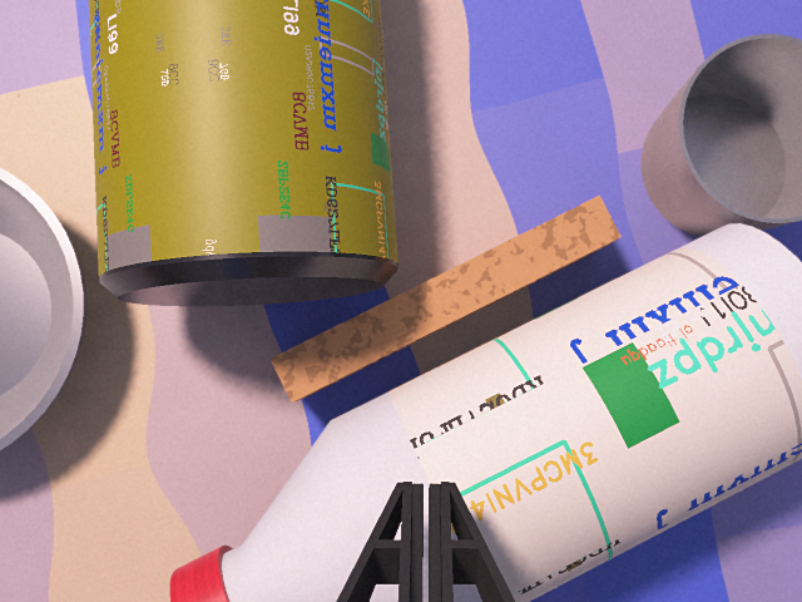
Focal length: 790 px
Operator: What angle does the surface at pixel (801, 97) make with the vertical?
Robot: 4°
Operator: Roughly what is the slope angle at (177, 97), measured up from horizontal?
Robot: 14°
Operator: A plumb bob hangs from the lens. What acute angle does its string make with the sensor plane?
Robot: 85°
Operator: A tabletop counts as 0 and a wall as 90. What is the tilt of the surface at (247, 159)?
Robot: 12°
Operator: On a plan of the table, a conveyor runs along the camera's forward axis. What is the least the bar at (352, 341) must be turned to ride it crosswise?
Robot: 27°
